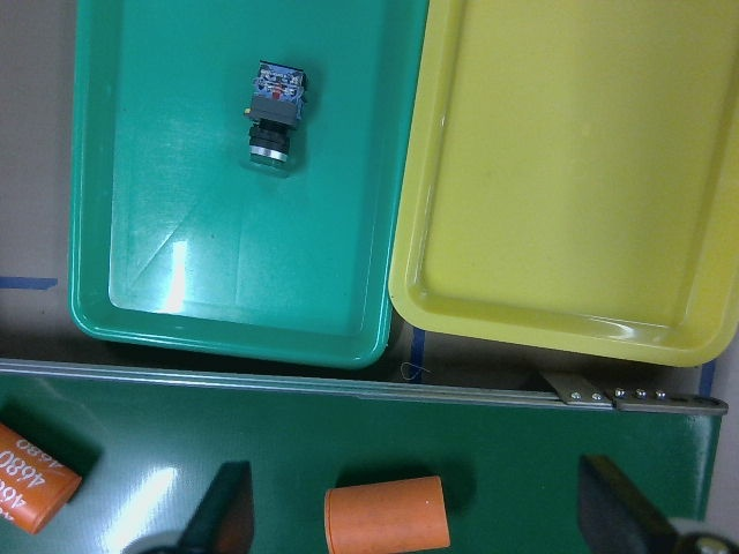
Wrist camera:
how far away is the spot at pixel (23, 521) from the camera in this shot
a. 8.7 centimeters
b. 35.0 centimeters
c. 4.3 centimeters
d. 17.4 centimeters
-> b
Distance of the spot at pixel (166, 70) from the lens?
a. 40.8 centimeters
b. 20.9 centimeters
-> a
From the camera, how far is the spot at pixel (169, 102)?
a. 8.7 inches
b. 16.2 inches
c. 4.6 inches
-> b
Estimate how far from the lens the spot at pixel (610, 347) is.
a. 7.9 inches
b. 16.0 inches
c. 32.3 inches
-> b
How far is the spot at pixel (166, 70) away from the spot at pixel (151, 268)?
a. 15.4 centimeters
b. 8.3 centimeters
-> a
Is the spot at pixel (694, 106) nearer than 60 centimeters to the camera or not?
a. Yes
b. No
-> a
